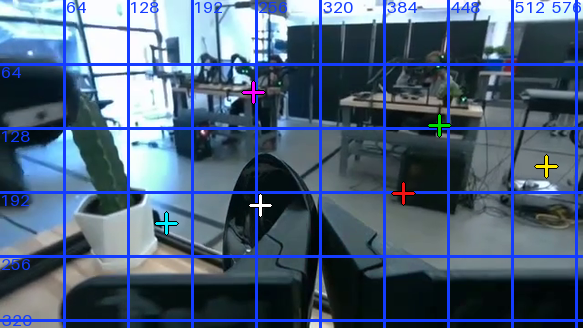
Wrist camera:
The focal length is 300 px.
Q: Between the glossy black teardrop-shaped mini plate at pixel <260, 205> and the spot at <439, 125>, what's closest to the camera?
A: The glossy black teardrop-shaped mini plate at pixel <260, 205>
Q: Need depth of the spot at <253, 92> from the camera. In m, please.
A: 3.42 meters
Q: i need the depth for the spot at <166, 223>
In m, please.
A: 2.41 meters
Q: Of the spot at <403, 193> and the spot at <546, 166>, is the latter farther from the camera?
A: Yes
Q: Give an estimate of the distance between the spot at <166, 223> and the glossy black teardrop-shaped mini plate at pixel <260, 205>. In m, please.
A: 2.54 meters
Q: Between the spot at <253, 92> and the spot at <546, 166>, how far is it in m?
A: 3.29 meters
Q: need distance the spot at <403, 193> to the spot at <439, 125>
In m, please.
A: 0.71 meters
